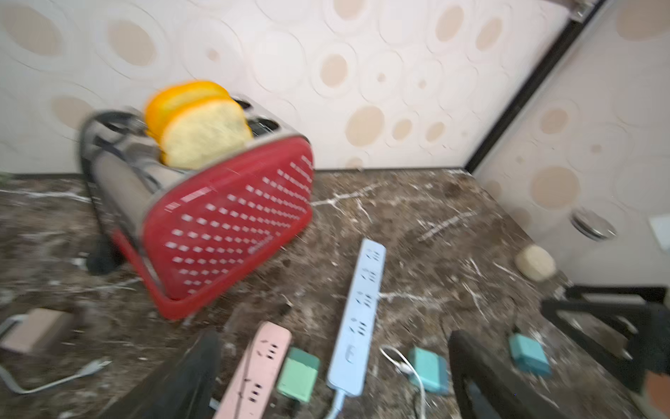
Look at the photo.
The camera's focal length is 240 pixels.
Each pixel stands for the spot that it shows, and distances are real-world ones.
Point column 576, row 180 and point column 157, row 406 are eighty-three centimetres apart.
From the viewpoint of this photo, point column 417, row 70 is fifty-four centimetres away.
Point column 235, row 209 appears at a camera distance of twenty-eight centimetres.
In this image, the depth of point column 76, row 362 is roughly twenty-seven centimetres.
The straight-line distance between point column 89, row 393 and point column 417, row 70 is seventy-three centimetres.
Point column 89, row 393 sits twenty-six centimetres from the camera.
